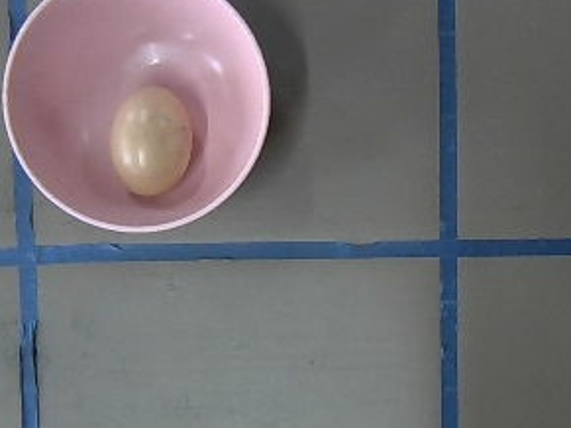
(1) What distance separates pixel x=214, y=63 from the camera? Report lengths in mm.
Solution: Somewhere near 517 mm.
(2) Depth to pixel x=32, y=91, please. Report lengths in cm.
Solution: Maybe 49.9 cm.
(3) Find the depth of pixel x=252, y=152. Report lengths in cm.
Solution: Approximately 47.4 cm.
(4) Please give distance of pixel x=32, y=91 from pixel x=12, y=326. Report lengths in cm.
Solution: I'd say 13.8 cm.
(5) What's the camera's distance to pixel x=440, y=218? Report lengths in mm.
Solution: Roughly 511 mm.
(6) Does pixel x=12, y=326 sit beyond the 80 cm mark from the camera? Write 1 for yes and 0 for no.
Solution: 0
